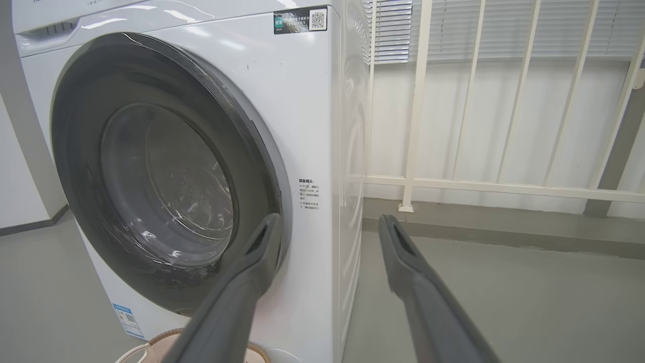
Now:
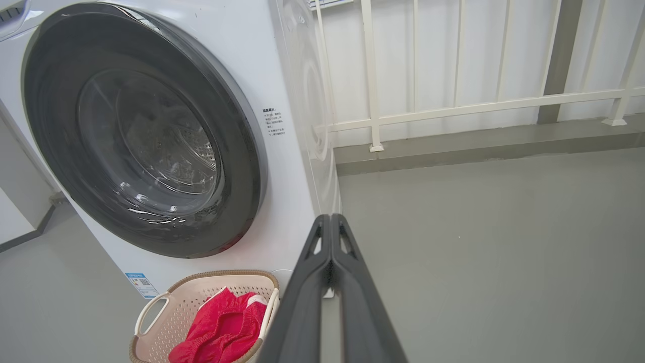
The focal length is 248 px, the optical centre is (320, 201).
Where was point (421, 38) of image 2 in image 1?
[470, 108]
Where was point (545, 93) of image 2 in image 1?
[599, 186]
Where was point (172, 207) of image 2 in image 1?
[175, 252]
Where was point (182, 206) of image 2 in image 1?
[189, 253]
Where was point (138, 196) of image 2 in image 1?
[145, 233]
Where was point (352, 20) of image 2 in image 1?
[403, 79]
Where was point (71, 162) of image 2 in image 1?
[84, 183]
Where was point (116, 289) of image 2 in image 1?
[102, 310]
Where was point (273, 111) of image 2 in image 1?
[310, 183]
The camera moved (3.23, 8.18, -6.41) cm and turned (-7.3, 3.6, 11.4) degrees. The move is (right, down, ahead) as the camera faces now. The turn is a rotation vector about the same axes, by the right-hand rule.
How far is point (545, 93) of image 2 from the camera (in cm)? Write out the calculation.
Same point in image 1: (599, 186)
Lens distortion: too large to triangulate
Depth ≈ 115.8 cm
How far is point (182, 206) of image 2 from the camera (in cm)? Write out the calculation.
Same point in image 1: (189, 253)
Lens distortion: small
Corrected for the turn = (189, 253) rotated by (7.3, -3.6, -11.4) degrees = (182, 249)
Shift in y = 249 - 206 = 43 px
Pixels from centre = 249 - 201 = 48 px
Depth = (focal length · move down - pixels from centre · move ahead) / shift = (248 · 8.18 - 48 · (-6.41)) / 43 = (2028.64 - (-307.68)) / 43 = 2336.32 / 43 = 54.3 cm
